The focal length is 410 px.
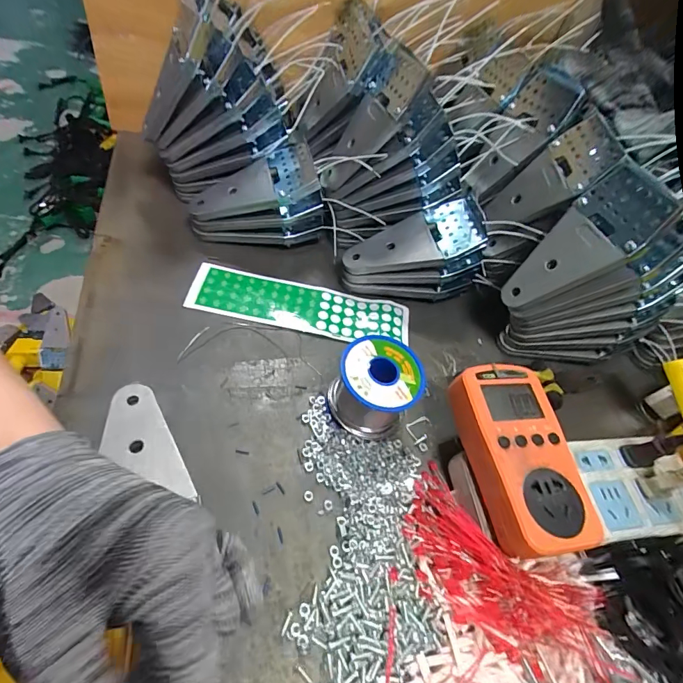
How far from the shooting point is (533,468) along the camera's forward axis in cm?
28.9

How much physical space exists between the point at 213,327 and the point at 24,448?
0.225m

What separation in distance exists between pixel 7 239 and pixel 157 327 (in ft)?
4.972

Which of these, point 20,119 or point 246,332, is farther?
point 20,119

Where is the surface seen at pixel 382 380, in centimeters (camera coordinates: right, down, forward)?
(3.1, 2.9, 31.7)

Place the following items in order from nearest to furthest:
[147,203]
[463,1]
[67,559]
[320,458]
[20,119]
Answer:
1. [67,559]
2. [320,458]
3. [463,1]
4. [147,203]
5. [20,119]

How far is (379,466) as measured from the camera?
333 mm

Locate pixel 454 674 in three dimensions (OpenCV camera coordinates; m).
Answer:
(0.068, 0.202, 0.264)

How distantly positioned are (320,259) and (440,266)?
138 millimetres

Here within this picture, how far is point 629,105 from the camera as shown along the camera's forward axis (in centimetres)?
39.1

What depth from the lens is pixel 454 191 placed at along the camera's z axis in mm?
449

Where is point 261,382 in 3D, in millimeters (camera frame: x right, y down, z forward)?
(-70, 35, 362)

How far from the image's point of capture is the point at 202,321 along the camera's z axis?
0.386 meters

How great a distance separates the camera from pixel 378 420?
0.333 metres

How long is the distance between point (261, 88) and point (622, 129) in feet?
1.093

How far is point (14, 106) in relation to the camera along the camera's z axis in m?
1.968

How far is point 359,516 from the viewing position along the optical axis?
1.016ft

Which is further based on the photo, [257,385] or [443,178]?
[443,178]

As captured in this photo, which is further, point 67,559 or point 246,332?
point 246,332

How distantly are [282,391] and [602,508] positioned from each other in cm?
26.5

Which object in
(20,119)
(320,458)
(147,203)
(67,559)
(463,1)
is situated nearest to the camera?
(67,559)

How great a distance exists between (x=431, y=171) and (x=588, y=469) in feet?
0.993

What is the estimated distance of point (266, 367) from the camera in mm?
371
